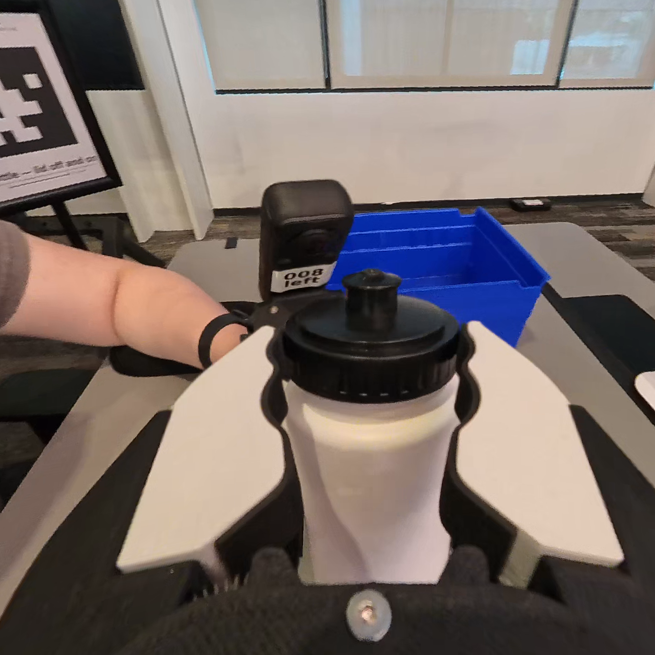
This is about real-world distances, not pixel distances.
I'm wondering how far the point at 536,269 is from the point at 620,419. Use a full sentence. Measured in 3D, the distance from the point at 620,419 to the point at 536,269 is 17.2 centimetres.
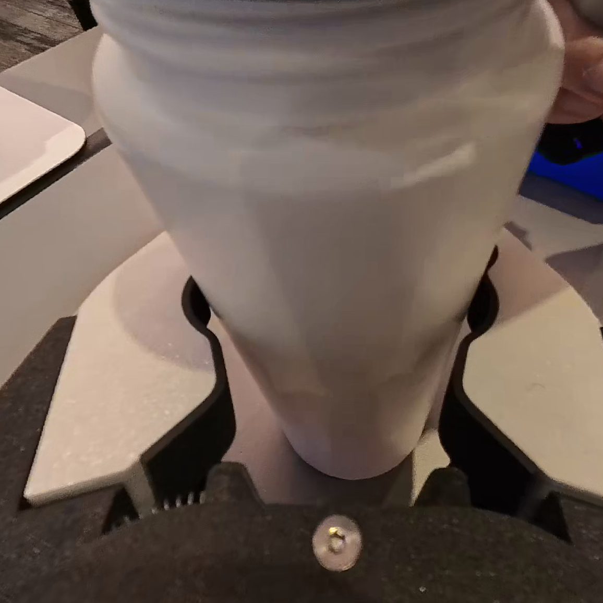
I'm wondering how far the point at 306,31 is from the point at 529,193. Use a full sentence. Measured in 3D, the distance from the point at 529,193 to the point at 306,31 is 29.5 centimetres.
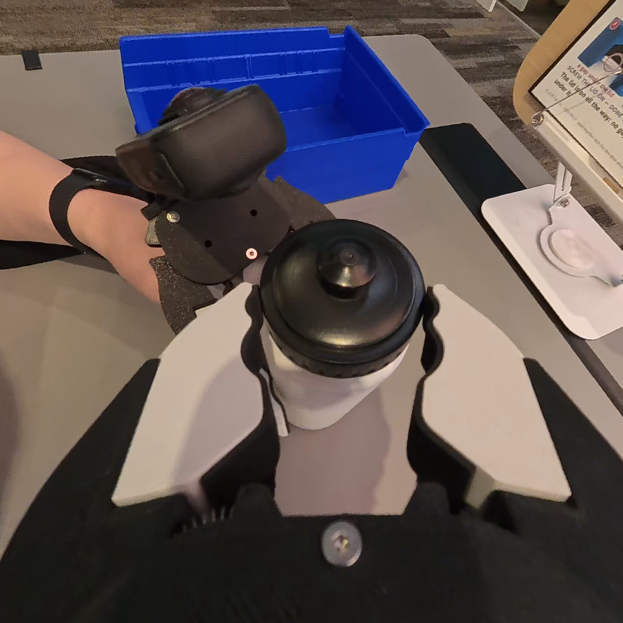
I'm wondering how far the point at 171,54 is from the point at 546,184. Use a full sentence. Measured in 3D, the distance from the point at 546,184 to the point at 171,54 is 53.6 centimetres.
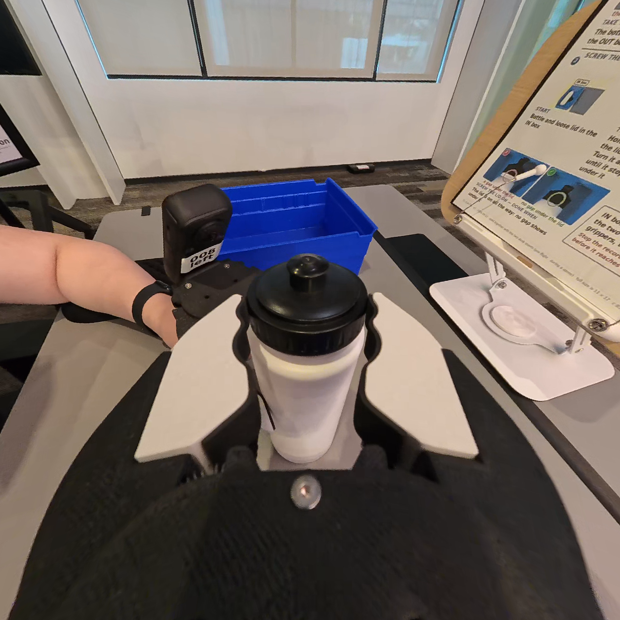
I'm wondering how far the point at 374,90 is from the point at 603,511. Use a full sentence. Measured in 3D, the distance from the point at 603,511 to the point at 374,90 is 326.4 centimetres.
